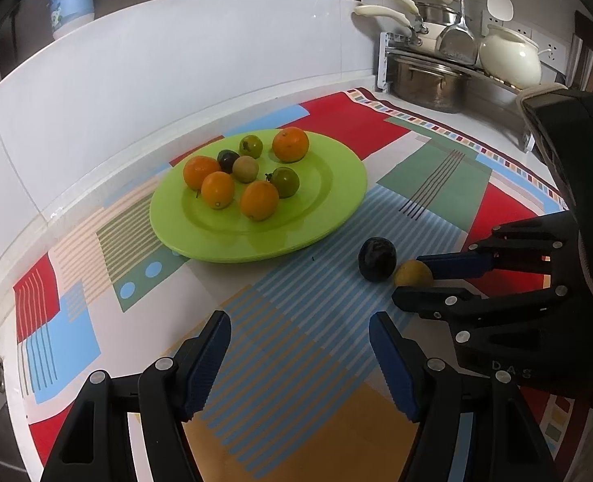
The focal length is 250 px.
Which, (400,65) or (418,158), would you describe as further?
(400,65)

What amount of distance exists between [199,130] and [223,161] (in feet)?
0.315

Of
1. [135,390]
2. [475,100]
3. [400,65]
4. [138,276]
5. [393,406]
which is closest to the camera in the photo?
[135,390]

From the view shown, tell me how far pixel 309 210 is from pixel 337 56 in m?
0.416

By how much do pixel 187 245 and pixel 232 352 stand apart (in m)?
0.090

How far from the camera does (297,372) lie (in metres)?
0.132

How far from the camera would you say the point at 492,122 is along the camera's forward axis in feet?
1.480

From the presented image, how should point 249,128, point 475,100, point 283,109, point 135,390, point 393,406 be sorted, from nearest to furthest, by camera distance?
point 135,390, point 393,406, point 249,128, point 283,109, point 475,100

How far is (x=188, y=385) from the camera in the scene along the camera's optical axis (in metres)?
0.064

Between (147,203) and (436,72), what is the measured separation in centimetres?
58.2

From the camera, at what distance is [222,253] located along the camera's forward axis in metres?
0.175

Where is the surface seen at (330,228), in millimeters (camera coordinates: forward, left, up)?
(183, -25, 10)

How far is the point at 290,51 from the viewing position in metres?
0.338

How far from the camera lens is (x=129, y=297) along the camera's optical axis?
0.172 m

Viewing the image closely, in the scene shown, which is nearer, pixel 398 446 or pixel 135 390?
pixel 135 390

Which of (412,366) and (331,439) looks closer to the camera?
(412,366)

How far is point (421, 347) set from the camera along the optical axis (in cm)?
13.4

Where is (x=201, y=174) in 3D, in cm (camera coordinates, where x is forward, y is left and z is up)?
(23.0, 9.5, 6.7)

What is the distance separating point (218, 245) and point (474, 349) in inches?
6.90

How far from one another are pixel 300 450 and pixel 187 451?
0.089 m

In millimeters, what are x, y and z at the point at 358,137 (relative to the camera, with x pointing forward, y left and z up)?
(330, -89, 149)

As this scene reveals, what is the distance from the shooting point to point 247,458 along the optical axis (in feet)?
0.316

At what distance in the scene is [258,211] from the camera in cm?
20.0
